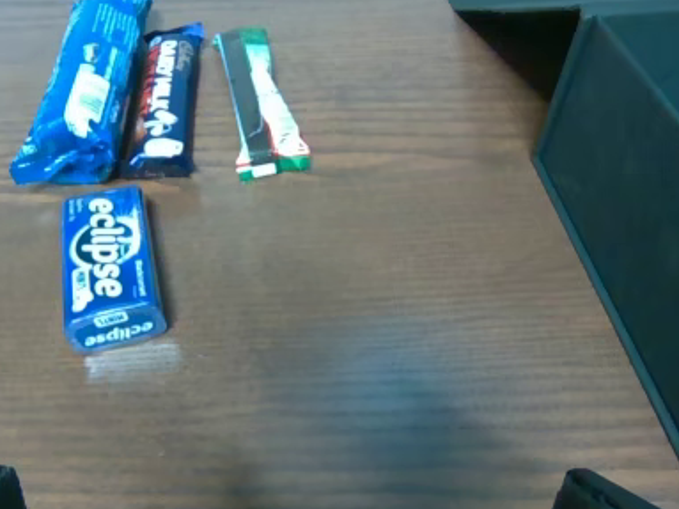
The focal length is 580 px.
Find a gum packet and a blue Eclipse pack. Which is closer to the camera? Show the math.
Gum packet: pixel (272, 146), depth ≈ 30.4 cm
Blue Eclipse pack: pixel (114, 311), depth ≈ 23.4 cm
Comparison: 23.4 < 30.4
Answer: blue Eclipse pack
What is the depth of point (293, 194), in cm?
30.1
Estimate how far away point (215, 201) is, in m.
0.300
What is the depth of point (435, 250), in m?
0.272
